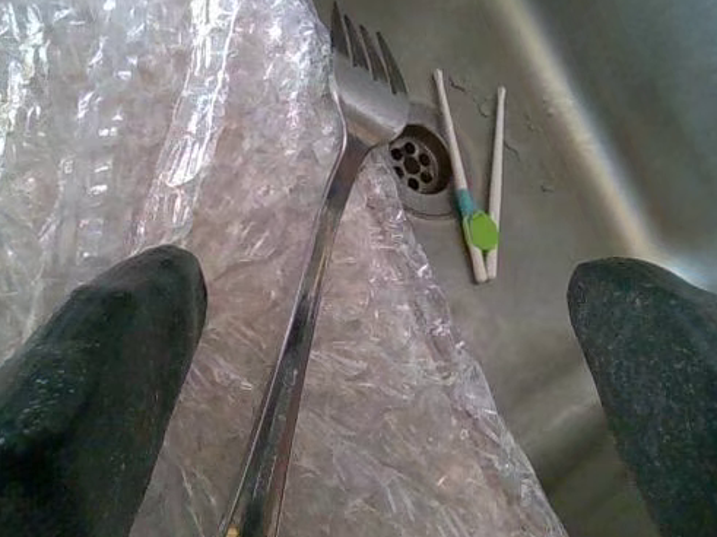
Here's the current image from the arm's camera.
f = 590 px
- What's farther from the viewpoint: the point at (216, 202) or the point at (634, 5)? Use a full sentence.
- Of the point at (216, 202) and the point at (634, 5), the camera is farther from the point at (634, 5).
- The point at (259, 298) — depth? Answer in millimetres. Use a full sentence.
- The range from the camera to the point at (259, 298) is 115 mm.
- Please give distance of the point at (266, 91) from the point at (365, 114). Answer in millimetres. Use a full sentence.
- Measured in 3D, the distance from the point at (266, 91) to the point at (365, 114) is 24 mm.
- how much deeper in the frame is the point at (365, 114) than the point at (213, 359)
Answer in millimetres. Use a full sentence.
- The difference in camera distance, the point at (365, 114) minus the point at (213, 359), is 27 mm.
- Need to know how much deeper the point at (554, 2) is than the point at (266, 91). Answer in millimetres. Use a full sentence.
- The front-to-back separation from the point at (266, 91) back to the point at (554, 2) is 286 mm.
